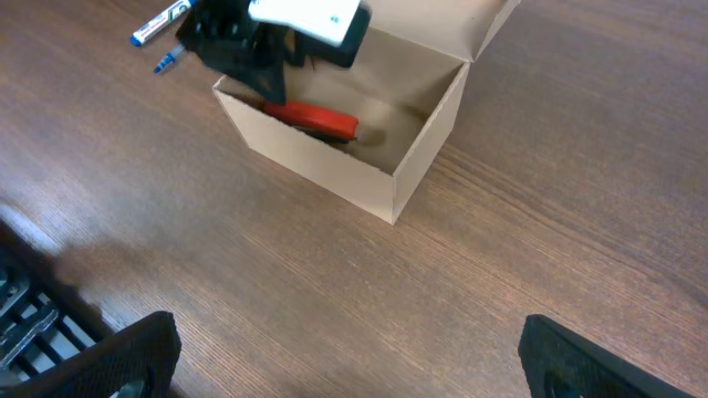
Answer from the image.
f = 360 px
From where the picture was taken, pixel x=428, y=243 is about 35 cm away.
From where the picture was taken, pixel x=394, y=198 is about 31 cm away.
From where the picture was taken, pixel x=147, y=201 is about 40 cm away.
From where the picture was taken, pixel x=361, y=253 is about 35 cm away.
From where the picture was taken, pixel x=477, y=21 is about 34 cm away.
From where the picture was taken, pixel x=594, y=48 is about 43 cm away.
